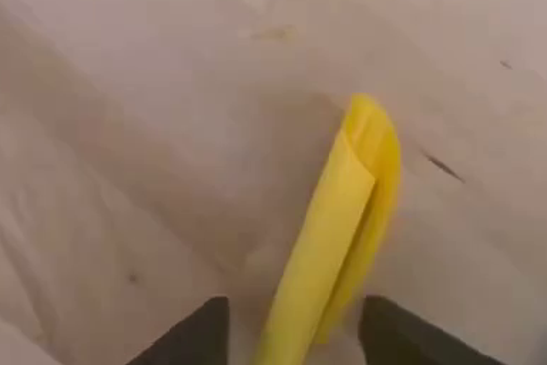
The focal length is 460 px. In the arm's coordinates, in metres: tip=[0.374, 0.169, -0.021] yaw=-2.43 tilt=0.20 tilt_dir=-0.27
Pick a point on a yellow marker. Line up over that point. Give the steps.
Yellow marker: at (332, 250)
Going straight down, the gripper lands at: (301, 316)
Offset right in the picture ~ 0.006 m
Offset up in the picture ~ 0.020 m
Picture right, in the arm's axes = (cos(yaw), sin(yaw)) = (cos(-2.43), sin(-2.43)) = (-0.757, -0.653)
Picture up, in the arm's axes = (-sin(yaw), cos(yaw)) = (0.653, -0.757)
Move = offset right * picture right + offset up * picture up = 0.006 * (-0.757, -0.653) + 0.020 * (0.653, -0.757) = (0.009, -0.019) m
Target = tip + move = (0.374, 0.169) + (0.009, -0.019) = (0.383, 0.150) m
Length of the move = sqrt(0.009**2 + (-0.019)**2) = 0.021 m
Lined up before the move (within 0.02 m)? 0.021 >= 0.02, so no
